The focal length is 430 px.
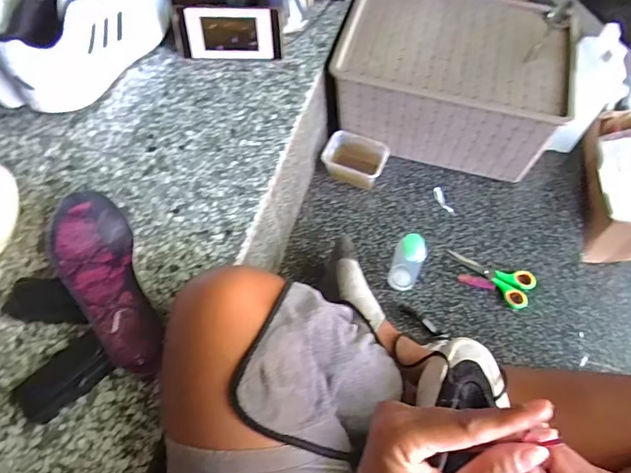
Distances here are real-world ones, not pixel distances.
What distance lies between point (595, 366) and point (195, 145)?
0.790 metres

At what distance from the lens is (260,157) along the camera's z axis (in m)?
0.620

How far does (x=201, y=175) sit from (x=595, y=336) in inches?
30.45

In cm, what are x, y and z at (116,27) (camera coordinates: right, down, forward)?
(-29.4, -31.2, 67.5)

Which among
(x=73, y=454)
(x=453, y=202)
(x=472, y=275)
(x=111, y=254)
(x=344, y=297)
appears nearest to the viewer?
(x=73, y=454)

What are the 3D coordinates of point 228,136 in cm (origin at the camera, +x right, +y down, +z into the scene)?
(-12.5, -14.5, 64.2)

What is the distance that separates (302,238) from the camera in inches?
29.72

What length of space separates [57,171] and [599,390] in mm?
738

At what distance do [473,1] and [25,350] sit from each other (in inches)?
35.13

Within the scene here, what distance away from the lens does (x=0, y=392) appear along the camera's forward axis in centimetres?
47.9

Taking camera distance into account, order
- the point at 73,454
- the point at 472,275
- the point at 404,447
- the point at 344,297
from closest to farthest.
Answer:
1. the point at 404,447
2. the point at 73,454
3. the point at 344,297
4. the point at 472,275

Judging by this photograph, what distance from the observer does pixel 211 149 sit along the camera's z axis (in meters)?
0.630

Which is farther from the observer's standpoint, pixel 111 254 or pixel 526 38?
pixel 526 38

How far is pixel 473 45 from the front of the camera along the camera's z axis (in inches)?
29.05

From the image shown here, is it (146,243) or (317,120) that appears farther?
(317,120)

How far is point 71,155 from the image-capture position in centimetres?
63.4

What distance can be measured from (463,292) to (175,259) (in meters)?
0.442

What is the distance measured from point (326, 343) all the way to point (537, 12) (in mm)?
729

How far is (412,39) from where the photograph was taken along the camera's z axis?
0.748 meters

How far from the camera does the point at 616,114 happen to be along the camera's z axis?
0.836 metres

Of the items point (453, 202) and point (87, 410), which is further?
point (453, 202)

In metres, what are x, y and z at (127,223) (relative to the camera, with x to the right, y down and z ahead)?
(-0.238, -0.017, 0.573)

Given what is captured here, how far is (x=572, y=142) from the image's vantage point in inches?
31.61
